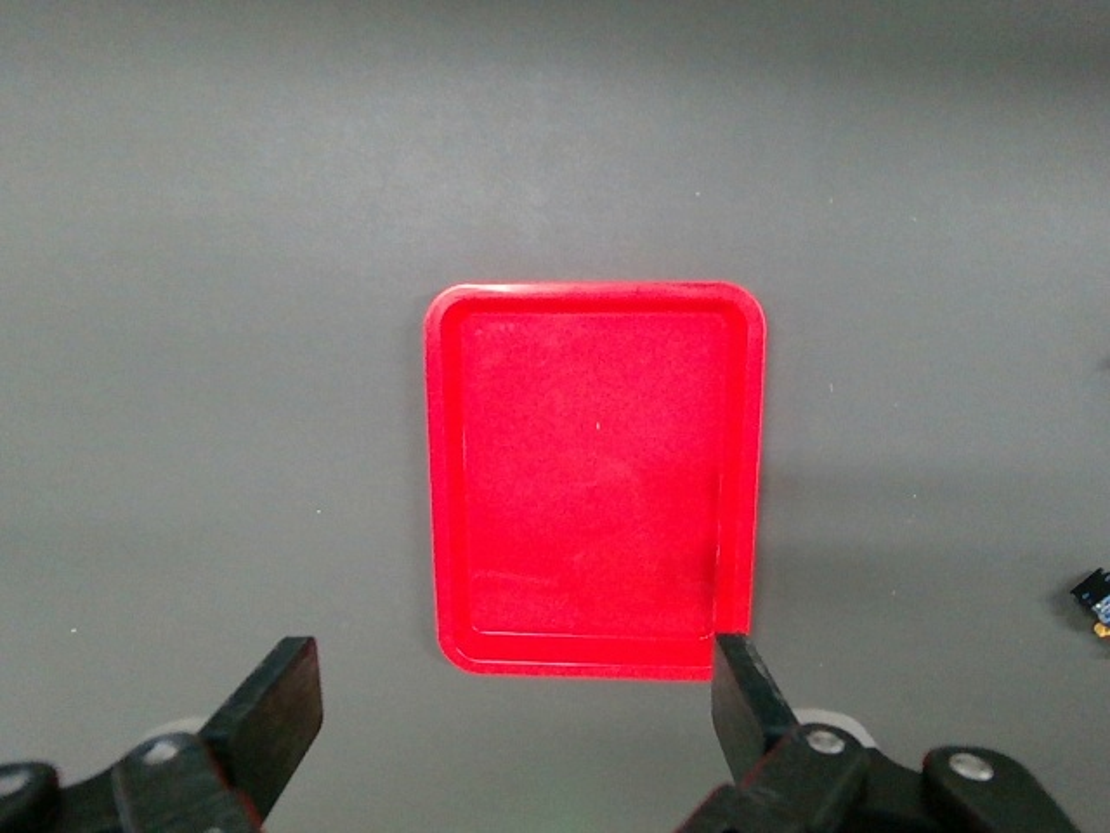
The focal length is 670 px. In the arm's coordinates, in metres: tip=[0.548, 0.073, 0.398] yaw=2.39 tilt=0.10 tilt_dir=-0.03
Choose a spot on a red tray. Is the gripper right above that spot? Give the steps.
Red tray: at (595, 408)
Going straight down, the gripper lands at: (586, 423)
Gap right in the picture ≈ 0.007 m
Gap up in the picture ≈ 0.012 m
Picture right, in the arm's axes = (cos(yaw), sin(yaw)) = (cos(2.39), sin(2.39)) = (-0.731, 0.683)
Picture up, in the arm's axes = (-sin(yaw), cos(yaw)) = (-0.683, -0.731)
Move = gap right × picture right + gap up × picture up = 0.007 × (-0.731, 0.683) + 0.012 × (-0.683, -0.731) = (-0.013, -0.004) m
Goal = tip + move = (0.548, 0.073) + (-0.013, -0.004) = (0.535, 0.069) m
Distance to move = √((-0.013)² + (-0.004)²) = 0.014 m
Lined up (within 0.02 m)? 0.014 < 0.02, so yes
